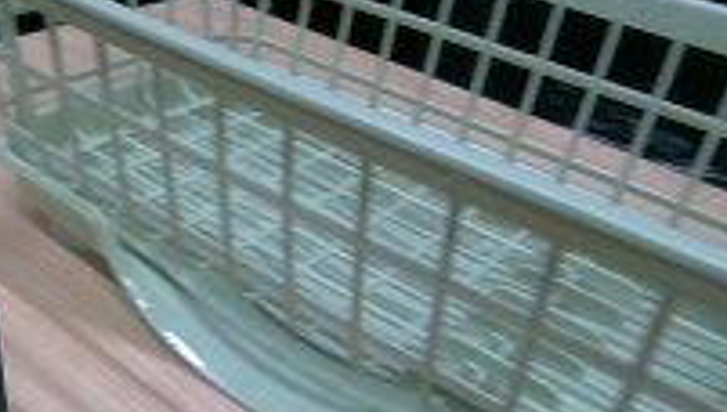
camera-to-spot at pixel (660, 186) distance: 56.2 centimeters
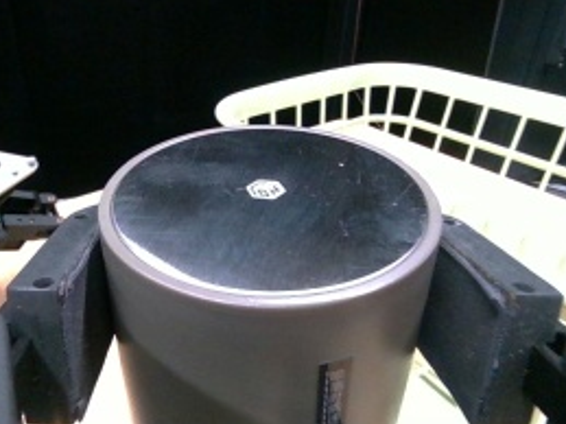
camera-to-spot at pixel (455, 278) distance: 8.7 centimeters
